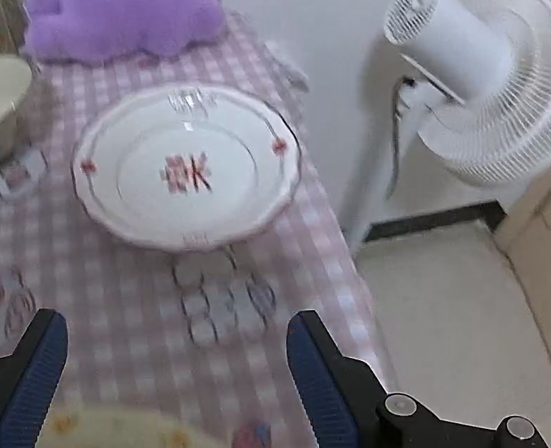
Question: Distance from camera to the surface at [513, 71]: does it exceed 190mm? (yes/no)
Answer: Yes.

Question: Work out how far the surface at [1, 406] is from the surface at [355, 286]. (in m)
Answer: 0.27m.

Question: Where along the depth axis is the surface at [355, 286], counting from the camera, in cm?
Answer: 31cm.

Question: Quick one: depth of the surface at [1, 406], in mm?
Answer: 66mm.

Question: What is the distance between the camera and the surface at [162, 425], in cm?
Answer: 20cm.

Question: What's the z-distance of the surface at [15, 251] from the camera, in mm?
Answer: 294mm.

